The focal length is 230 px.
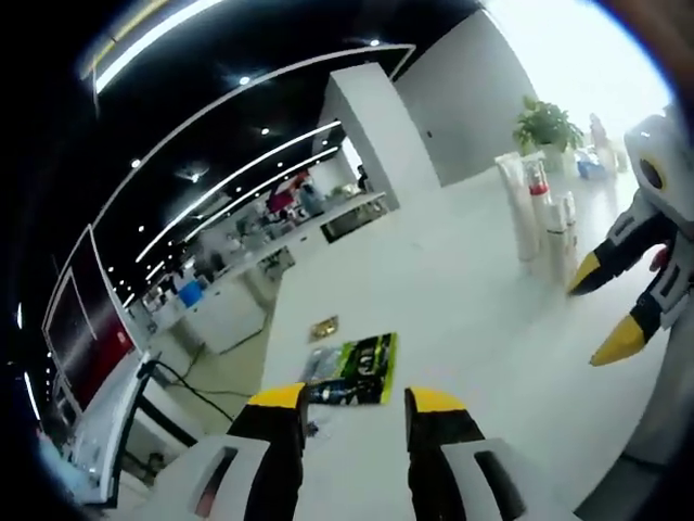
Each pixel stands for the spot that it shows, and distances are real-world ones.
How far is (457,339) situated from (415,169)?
2.70 m

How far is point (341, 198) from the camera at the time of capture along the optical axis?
11.939 feet

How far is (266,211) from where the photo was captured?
457.8 centimetres

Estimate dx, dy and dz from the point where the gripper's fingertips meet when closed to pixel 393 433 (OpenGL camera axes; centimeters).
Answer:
(4.0, -10.8, -7.6)

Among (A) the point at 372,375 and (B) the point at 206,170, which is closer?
(A) the point at 372,375

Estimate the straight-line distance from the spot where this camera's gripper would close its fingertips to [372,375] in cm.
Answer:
18.0

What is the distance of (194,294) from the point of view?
7.578ft

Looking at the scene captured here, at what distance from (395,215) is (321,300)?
626 millimetres

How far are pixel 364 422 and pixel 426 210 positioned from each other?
838 mm

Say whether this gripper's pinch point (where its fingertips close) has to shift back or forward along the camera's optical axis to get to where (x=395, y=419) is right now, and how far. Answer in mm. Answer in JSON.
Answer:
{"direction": "forward", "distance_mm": 91}

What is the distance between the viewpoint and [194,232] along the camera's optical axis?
13.878 ft

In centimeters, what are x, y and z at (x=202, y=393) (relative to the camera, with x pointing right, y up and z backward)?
(-168.5, -120.6, -185.4)

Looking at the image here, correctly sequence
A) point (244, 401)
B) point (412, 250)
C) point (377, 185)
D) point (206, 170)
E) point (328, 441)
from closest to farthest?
1. point (328, 441)
2. point (412, 250)
3. point (244, 401)
4. point (377, 185)
5. point (206, 170)

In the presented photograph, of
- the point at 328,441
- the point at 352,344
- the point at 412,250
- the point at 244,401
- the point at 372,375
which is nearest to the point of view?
the point at 328,441

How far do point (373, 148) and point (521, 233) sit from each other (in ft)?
8.24

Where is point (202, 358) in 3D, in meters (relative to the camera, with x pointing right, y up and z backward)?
(-2.276, -1.121, -2.668)

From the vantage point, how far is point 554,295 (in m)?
0.23

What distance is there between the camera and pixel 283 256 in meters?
4.09

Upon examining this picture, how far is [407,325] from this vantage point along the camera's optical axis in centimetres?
34.7

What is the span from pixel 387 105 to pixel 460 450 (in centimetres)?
302.5

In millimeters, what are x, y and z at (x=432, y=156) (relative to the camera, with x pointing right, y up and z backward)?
(1145, 1922, -3019)

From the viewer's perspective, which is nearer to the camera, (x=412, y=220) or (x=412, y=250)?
(x=412, y=250)

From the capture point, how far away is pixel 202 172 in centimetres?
314.4

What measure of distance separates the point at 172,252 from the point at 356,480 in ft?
19.60

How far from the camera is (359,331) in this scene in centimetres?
39.2

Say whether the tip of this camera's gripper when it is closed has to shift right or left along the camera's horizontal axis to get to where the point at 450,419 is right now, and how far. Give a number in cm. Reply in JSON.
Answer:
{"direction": "right", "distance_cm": 3.9}

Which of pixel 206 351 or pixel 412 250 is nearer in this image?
pixel 412 250
